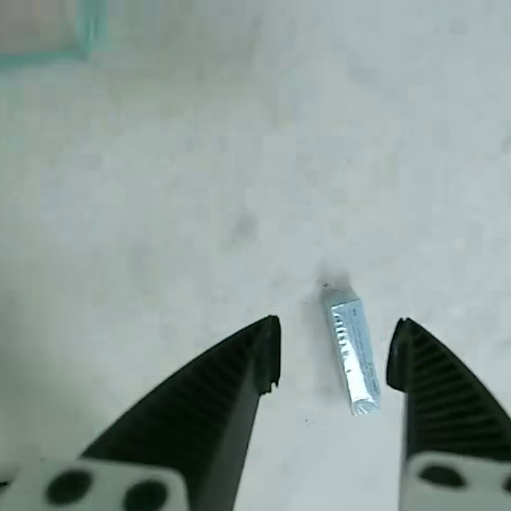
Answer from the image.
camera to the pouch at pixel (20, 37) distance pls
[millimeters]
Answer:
Maybe 206 mm.
